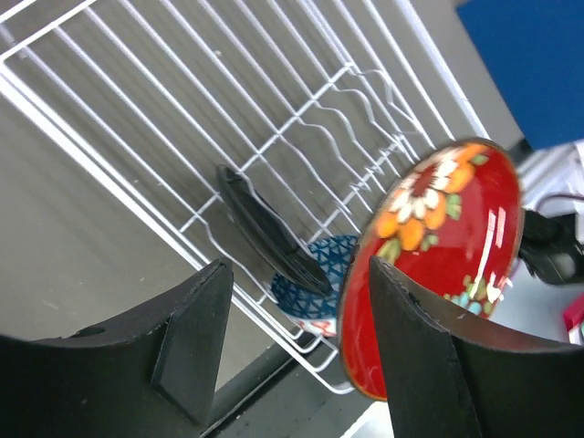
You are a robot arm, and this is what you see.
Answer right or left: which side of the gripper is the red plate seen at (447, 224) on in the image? right
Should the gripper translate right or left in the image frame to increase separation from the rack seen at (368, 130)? left
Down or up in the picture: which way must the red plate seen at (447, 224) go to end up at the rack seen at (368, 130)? up
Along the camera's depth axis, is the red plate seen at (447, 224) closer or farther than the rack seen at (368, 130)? closer
